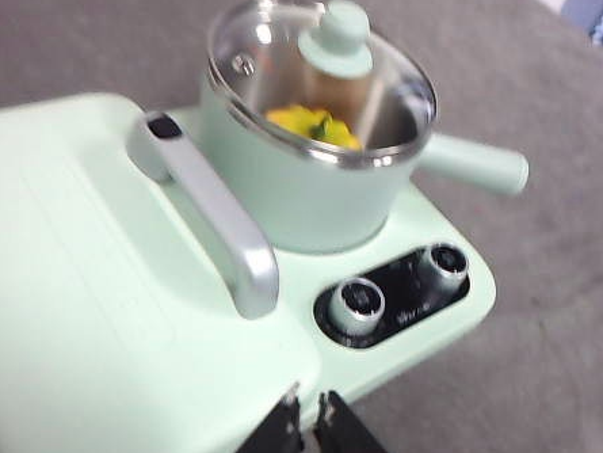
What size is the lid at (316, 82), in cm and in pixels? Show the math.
Actual span: about 15.3 cm
Edges: (209, 78), (431, 87)
Span in the image = sqrt((431 - 209)^2 + (87 - 78)^2) = 222 px
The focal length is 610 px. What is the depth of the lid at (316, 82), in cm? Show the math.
Distance from the camera = focal length * actual span / span in the image = 610 * 15.3 / 222 = 42.0 cm
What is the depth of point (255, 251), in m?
0.323
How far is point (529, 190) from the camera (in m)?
0.644
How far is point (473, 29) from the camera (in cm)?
84.6
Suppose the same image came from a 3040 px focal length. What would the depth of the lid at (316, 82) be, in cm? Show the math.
Distance from the camera = focal length * actual span / span in the image = 3040 * 15.3 / 222 = 209.5 cm
